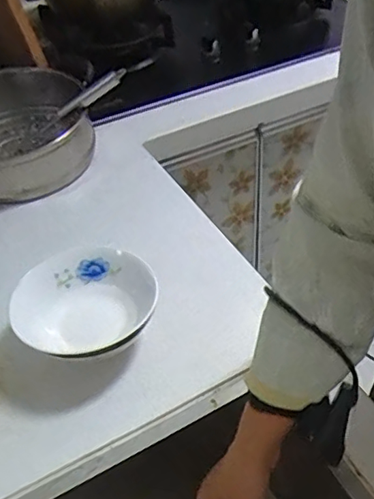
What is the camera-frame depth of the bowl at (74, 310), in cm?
61.4
